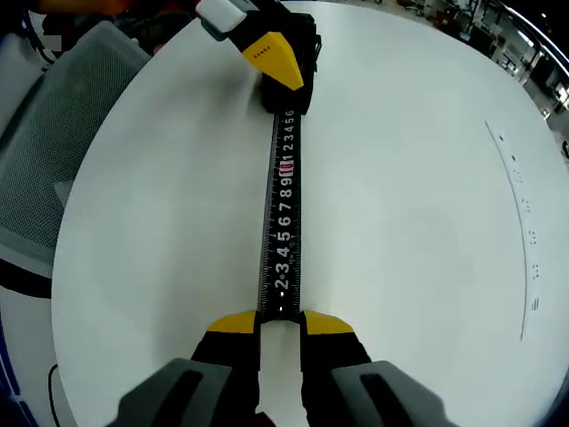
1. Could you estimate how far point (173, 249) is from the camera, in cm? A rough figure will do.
15 centimetres
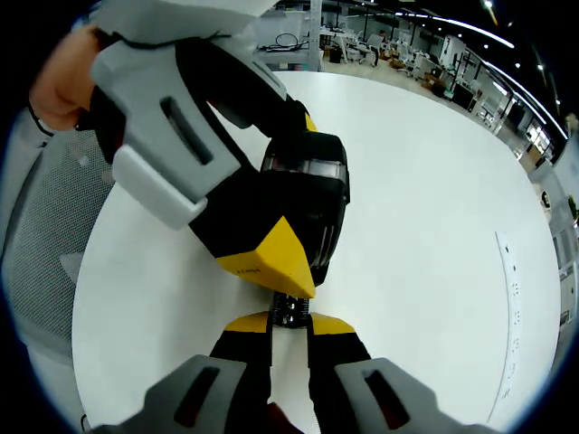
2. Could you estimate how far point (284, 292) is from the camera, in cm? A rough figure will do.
8 centimetres
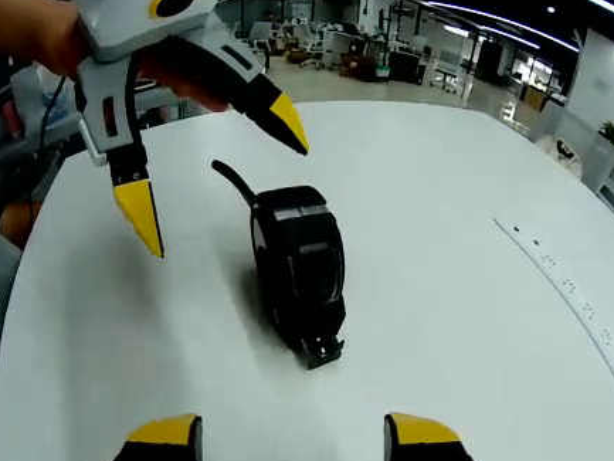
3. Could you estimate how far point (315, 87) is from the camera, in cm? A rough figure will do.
349 centimetres
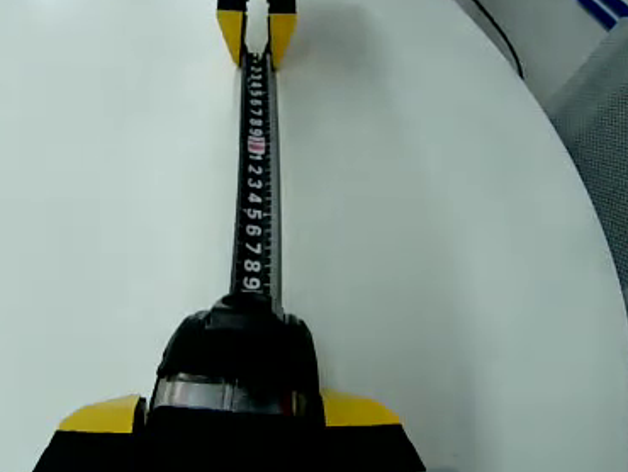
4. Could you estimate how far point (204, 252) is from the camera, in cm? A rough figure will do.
18 centimetres
